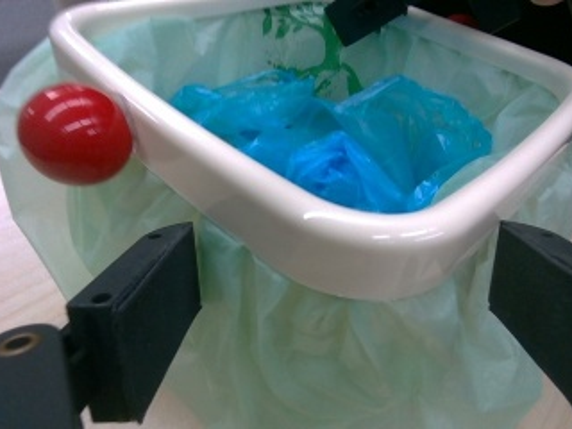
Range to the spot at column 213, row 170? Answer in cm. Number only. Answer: 8.6
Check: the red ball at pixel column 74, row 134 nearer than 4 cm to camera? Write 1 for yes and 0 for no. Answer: 0
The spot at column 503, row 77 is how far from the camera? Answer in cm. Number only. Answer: 16.7
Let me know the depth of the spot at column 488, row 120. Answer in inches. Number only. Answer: 6.8
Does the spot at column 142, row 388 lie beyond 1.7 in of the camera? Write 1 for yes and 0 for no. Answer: 1
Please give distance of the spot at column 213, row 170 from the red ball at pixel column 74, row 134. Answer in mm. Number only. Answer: 38
